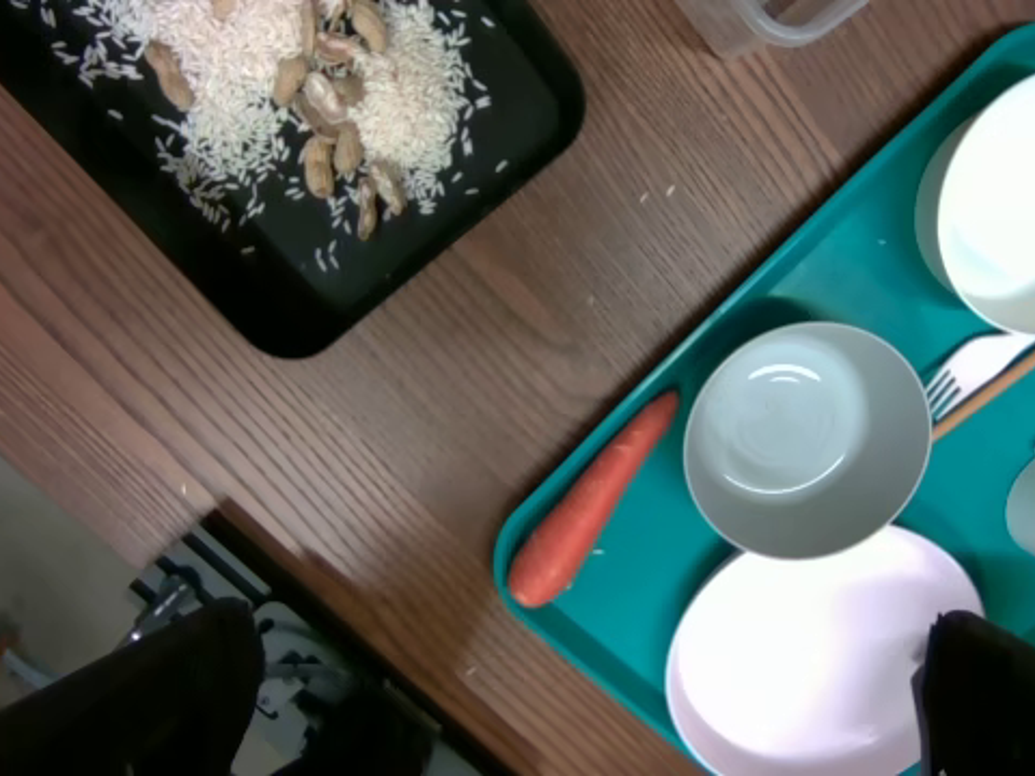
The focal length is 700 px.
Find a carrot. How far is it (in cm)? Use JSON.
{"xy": [557, 548], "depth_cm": 35.9}
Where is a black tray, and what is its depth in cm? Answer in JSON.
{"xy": [294, 305], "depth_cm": 34.5}
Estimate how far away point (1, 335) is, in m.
0.341
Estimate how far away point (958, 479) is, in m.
0.394
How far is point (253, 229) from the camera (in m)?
0.334
